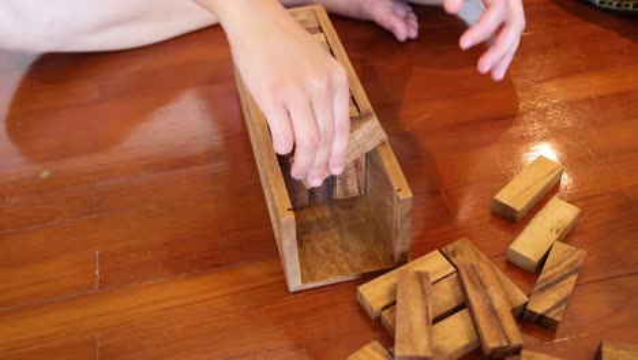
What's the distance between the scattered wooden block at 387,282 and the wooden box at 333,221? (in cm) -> Best guess: 8.8 cm.
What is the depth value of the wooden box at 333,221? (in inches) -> 32.6 in.
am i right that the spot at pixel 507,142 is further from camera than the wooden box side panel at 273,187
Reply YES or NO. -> YES
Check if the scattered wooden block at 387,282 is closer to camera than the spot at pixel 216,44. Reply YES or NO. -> YES
